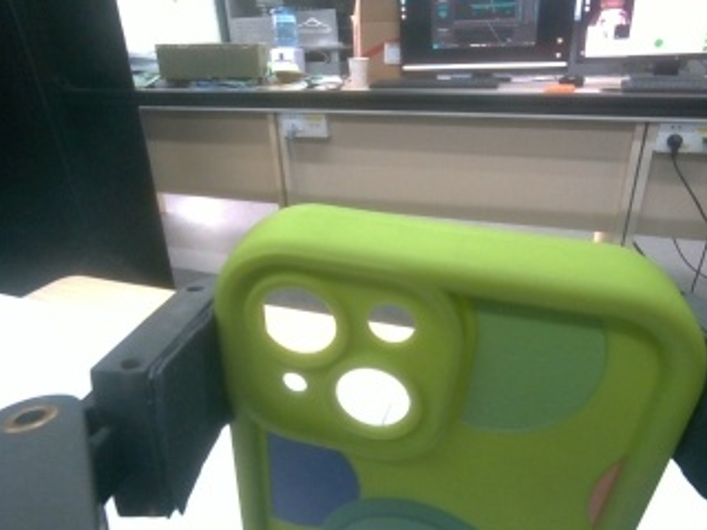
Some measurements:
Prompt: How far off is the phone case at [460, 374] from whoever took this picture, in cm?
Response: Around 7.6 cm.

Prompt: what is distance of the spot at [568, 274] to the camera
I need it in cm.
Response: Around 6.8 cm.

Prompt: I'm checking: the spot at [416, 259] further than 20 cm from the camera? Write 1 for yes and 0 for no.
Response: 0

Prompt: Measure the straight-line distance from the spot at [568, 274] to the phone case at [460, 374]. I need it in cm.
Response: Around 2.3 cm.

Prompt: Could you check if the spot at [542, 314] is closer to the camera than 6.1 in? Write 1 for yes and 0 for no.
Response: 1

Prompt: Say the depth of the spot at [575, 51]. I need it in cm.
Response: Around 161.7 cm.

